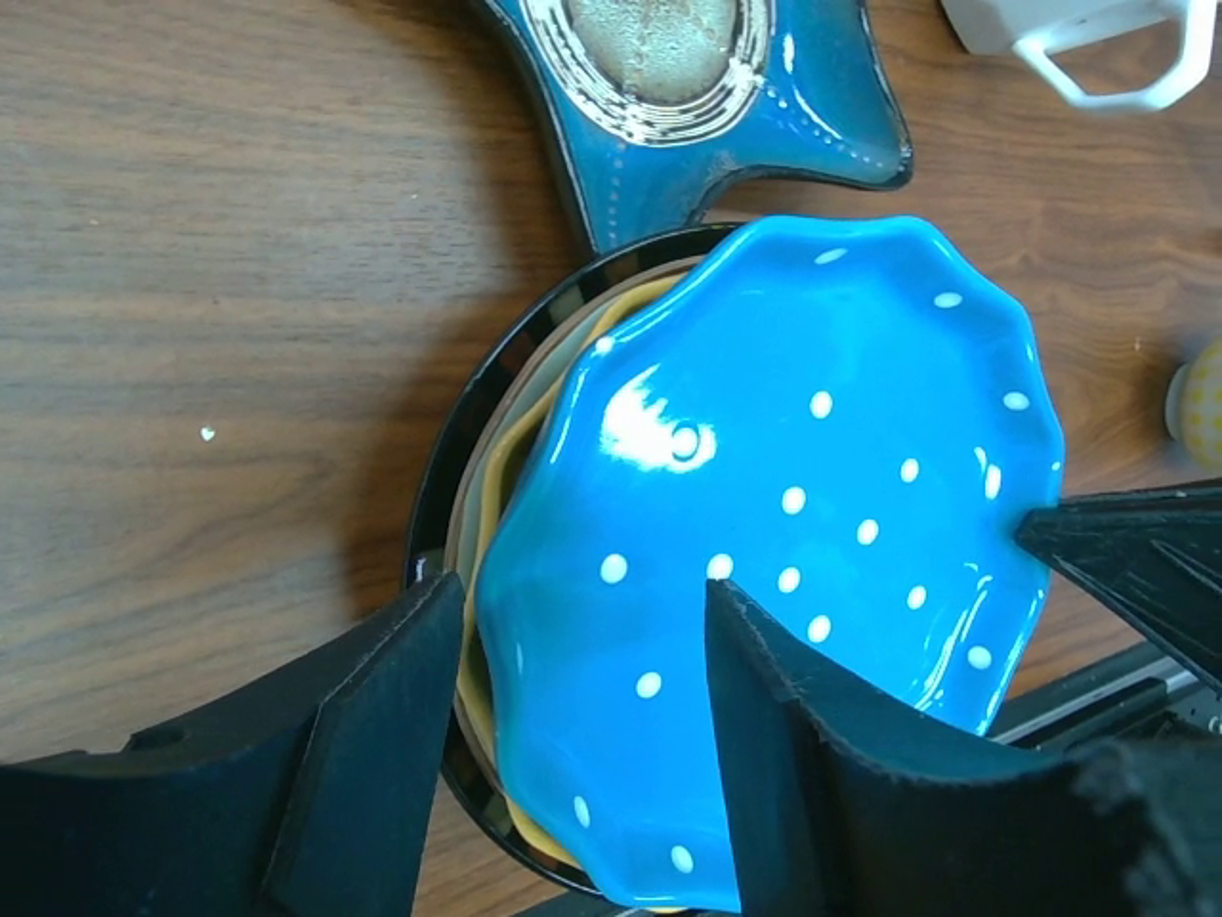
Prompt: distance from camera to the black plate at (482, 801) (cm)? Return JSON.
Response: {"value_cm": 17.7}

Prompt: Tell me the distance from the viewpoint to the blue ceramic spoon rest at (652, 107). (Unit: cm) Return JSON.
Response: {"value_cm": 25.8}

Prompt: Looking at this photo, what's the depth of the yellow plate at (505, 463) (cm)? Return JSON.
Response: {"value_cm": 16.0}

